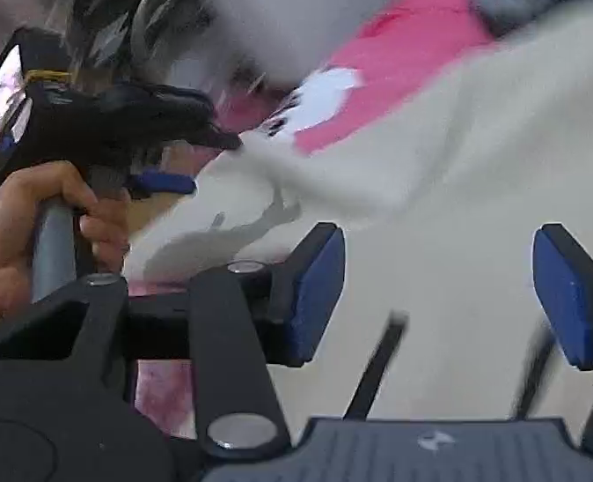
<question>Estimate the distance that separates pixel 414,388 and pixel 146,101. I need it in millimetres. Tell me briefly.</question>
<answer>It's about 224 millimeters.</answer>
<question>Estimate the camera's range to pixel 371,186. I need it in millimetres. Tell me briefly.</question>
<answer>I'd estimate 457 millimeters.</answer>
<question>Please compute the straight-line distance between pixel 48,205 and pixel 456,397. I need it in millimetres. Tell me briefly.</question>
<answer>Roughly 236 millimeters in a straight line.</answer>
